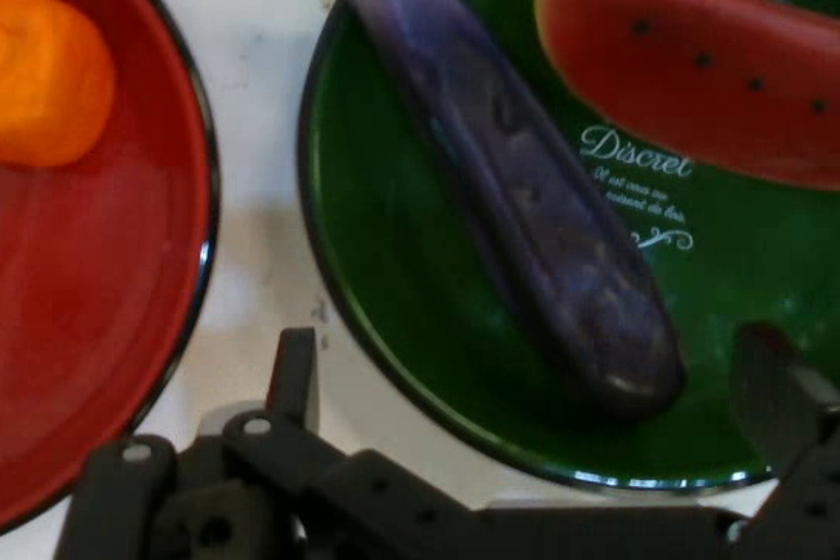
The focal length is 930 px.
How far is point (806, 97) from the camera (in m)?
0.275
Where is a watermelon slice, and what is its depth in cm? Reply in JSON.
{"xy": [702, 66], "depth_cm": 28.0}
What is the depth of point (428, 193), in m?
0.341
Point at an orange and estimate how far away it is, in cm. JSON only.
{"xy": [17, 73], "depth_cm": 31.3}
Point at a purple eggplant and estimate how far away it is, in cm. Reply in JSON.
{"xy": [517, 174], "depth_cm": 29.3}
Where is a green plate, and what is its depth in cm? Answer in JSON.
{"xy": [379, 330], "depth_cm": 31.2}
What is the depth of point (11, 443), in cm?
34.6
